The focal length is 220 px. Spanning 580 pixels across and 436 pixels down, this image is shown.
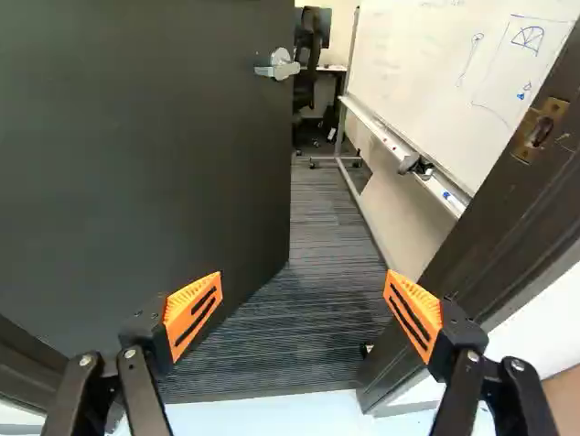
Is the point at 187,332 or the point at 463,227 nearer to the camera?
the point at 187,332

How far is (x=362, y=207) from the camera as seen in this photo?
5.443 feet

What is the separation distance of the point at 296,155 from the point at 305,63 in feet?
2.82

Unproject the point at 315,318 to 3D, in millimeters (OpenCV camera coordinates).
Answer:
(128, 510, 1083)

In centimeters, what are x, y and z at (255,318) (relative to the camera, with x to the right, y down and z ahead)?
(-17.2, 50.3, 108.0)

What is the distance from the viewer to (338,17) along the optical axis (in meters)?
2.66

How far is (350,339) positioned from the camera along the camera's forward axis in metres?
1.00

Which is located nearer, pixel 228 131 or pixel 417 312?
pixel 417 312

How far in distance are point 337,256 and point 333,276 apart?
160 mm

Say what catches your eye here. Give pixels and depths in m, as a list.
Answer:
- whiteboard (436, 72): 0.828 m

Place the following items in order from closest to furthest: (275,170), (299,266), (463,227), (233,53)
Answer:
(463,227)
(233,53)
(275,170)
(299,266)

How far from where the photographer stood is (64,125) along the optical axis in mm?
405

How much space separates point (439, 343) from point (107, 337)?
0.87 meters

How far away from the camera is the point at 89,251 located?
0.52 m

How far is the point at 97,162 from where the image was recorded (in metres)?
0.47

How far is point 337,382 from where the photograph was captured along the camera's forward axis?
34.45 inches

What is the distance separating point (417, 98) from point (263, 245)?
956 millimetres

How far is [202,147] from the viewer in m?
0.63
